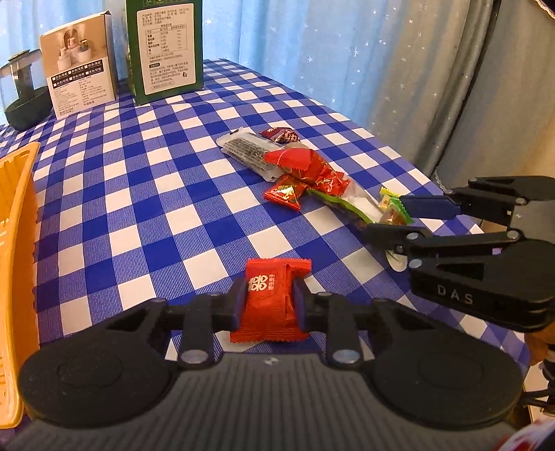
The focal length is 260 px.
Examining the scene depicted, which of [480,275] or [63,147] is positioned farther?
[63,147]

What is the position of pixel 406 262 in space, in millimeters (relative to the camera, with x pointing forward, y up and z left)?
(183, -34, -107)

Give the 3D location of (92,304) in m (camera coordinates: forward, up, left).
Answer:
(0.152, -0.063, 0.133)

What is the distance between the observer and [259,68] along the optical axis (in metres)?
0.730

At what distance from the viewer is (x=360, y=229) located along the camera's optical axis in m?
0.221

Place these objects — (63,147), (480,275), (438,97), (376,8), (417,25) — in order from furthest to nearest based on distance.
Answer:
(438,97) → (417,25) → (376,8) → (63,147) → (480,275)

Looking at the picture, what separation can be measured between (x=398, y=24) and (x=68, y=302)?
1135 mm

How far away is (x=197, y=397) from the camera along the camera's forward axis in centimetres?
4.5

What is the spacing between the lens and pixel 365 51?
28.52 inches

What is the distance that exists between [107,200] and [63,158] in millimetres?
139

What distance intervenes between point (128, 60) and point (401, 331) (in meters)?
0.468

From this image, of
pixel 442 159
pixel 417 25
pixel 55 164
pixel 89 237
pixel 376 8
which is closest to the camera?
pixel 89 237

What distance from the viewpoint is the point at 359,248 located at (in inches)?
8.34

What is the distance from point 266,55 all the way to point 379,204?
687mm

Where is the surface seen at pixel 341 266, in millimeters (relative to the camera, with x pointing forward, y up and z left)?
(199, -37, -56)

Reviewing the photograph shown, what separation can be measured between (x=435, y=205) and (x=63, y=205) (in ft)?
1.152

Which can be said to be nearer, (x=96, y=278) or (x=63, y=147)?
(x=96, y=278)

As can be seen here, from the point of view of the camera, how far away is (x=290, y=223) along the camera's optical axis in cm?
22.5

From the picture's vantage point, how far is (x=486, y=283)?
0.256 ft

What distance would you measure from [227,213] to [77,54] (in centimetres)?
42.7

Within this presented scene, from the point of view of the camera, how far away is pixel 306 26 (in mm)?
624

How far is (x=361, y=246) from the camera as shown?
0.214m

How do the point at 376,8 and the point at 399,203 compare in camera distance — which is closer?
the point at 399,203
